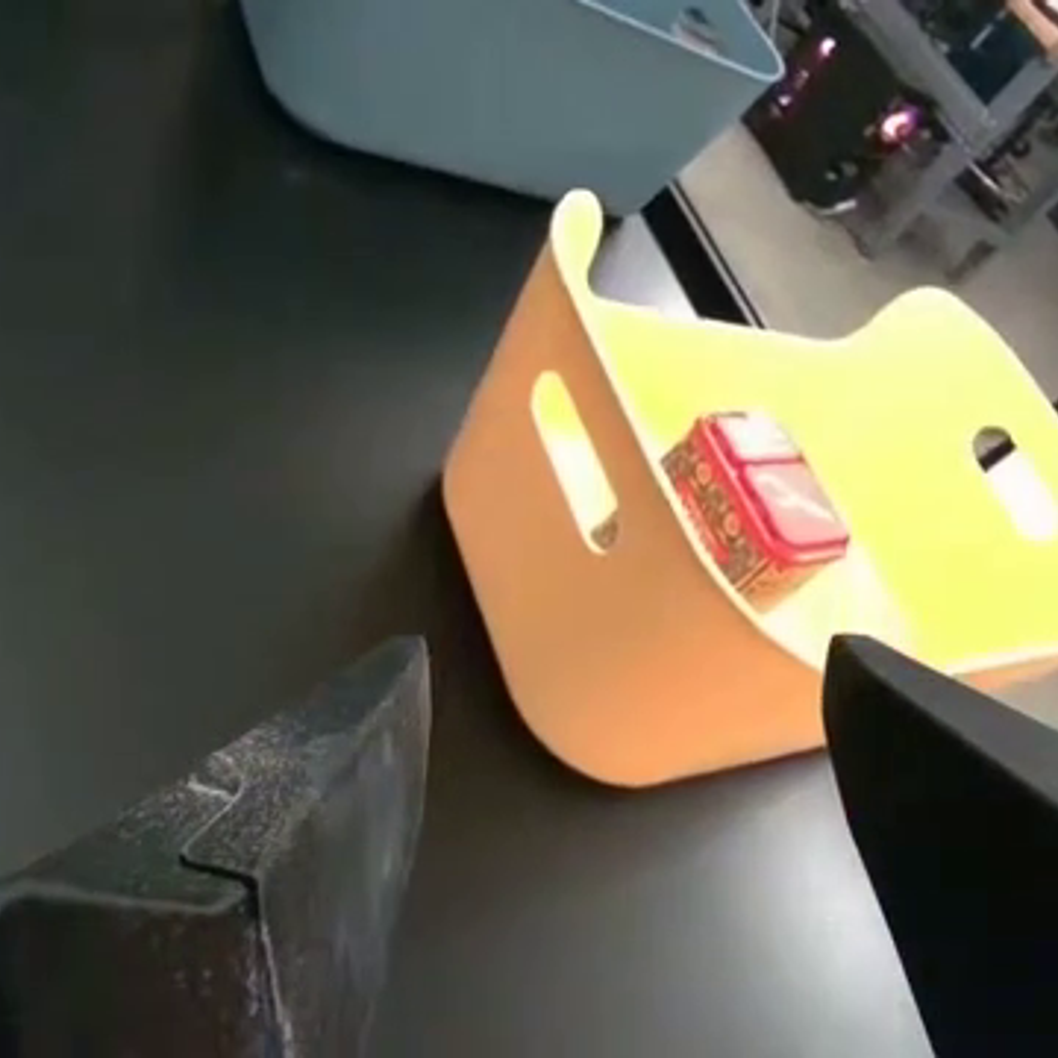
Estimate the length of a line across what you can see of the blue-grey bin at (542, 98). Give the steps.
True size: about 23.6 cm
Edge pixels: (286, 107), (745, 107)
Size in the image = 745 - 286 = 459 px
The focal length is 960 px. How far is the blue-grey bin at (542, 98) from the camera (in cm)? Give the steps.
Distance from the camera = focal length * true size / size in the image = 960 * 23.6 / 459 = 49.4 cm
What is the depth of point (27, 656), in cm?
25.1
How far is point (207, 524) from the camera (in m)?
0.304
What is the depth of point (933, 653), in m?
0.450
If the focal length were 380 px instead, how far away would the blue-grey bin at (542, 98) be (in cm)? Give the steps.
Distance from the camera = focal length * true size / size in the image = 380 * 23.6 / 459 = 19.5 cm
